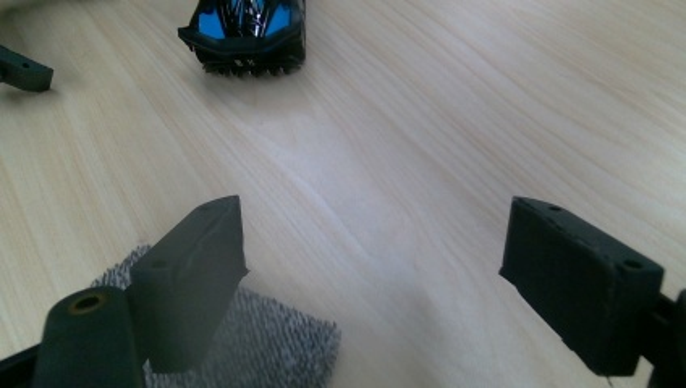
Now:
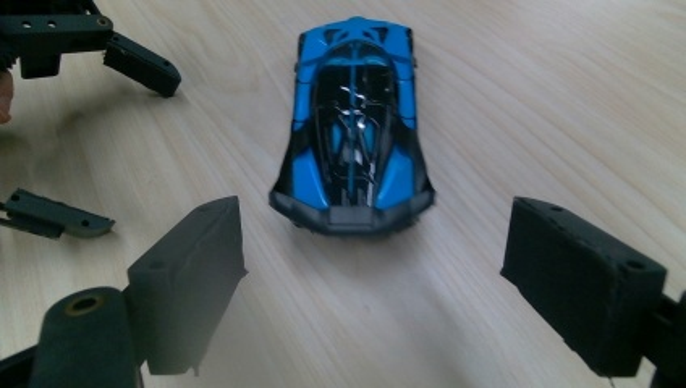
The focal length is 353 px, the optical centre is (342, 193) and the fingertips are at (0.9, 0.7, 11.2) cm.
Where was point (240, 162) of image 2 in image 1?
[164, 38]
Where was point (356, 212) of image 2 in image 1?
[244, 40]
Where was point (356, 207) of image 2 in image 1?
[245, 37]
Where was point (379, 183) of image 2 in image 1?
[264, 25]
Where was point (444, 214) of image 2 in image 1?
[323, 62]
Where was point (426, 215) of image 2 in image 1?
[310, 64]
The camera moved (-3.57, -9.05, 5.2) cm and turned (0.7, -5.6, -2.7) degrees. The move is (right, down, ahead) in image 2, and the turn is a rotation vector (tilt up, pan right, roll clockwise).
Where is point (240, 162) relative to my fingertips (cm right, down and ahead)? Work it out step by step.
In image 1: (164, 38)
Lens distortion: small
Without the rotation = (164, 38) rotated by (-0.7, 5.6, 2.7) degrees = (213, 42)
Parallax in y = 42 - 162 = -120 px
Pixels from centre = 42 - 193 = -151 px
Depth = (focal length * move down - pixels from centre * move ahead) / parallax = (353 * (-9.05) - (-151) * 5.2) / (-120) = (-3194.65 - (-785.2)) / (-120) = -2409.45 / (-120) = 20.1 cm
Right of the camera = (x - centre x) * depth / focal length = (240 - 342) * 20.1 / 353 = -5.8 cm
Down from the camera = (y - centre y) * depth / focal length = (162 - 193) * 20.1 / 353 = -1.8 cm
Offset = (right, down, depth) - fingertips = (-5.8, -1.8, 20.1) - (0.9, 0.7, 11.2) = (-6.7, -2.5, 8.9) cm
Between the fingers? no
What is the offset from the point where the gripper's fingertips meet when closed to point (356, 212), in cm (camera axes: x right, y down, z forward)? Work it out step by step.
In image 1: (244, 40)
Lens distortion: small
Without the rotation = (244, 40) rotated by (-0.7, 5.6, 2.7) degrees = (288, 45)
Parallax in y = 45 - 212 = -167 px
Pixels from centre = 45 - 193 = -148 px
Depth = (focal length * move down - pixels from centre * move ahead) / parallax = (353 * (-9.05) - (-148) * 5.2) / (-167) = (-3194.65 - (-769.6)) / (-167) = -2425.05 / (-167) = 14.5 cm
Right of the camera = (x - centre x) * depth / focal length = (356 - 342) * 14.5 / 353 = 0.6 cm
Down from the camera = (y - centre y) * depth / focal length = (212 - 193) * 14.5 / 353 = 0.8 cm
Offset = (right, down, depth) - fingertips = (0.6, 0.8, 14.5) - (0.9, 0.7, 11.2) = (-0.3, 0.1, 3.3) cm
Between the fingers? no
